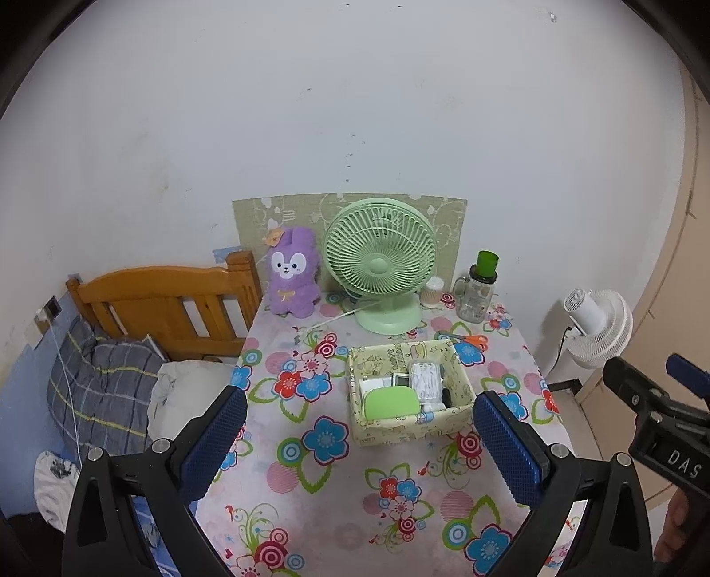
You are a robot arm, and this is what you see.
How far away from the viewer does the small capped cup at (433, 292) sit? Roughly is fine.
Approx. 697 millimetres.
How far into the scene is the surface at (226, 143), counting from the camera? Roughly is fine.
Approx. 502 millimetres.
Looking at this photo, what's the depth of the green rounded case at (392, 402)? Roughly is fine.
Approx. 437 millimetres.
How much farther from the camera is the green lid at (487, 263) than the pale yellow patterned box at (411, 426)? Roughly is fine.
Approx. 194 millimetres.
